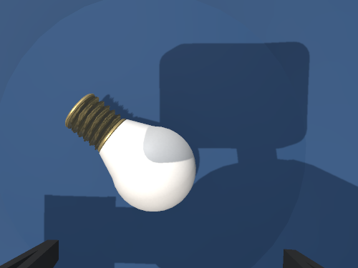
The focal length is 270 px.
Question: How far off is the bulb at (136, 155) from whoever took this picture? I need it in centimeters. Tell me briefly.
Answer: I'd say 8.9 cm.

Question: the depth at the plate at (183, 65)? I need it in centimeters. Tell me briefly.
Answer: Looks like 11.8 cm.

Question: Find out if the surface at (214, 83) is farther than 25 cm from the camera
Return a boolean.
Answer: false

Question: Can you measure the surface at (214, 83) to the plate at (183, 65)? I need it in centimeters. Tell me briefly.
Answer: Roughly 1.6 cm in a straight line.

Question: Could you work out the distance between the surface at (99, 267) and the bulb at (136, 155)? I need it in centimeters. Tell me briefly.
Answer: Best guess: 6.6 cm.

Question: What's the z-distance of the surface at (100, 216) from the camera? I need it in centimeters. Tell me briefly.
Answer: Close to 12.0 cm.

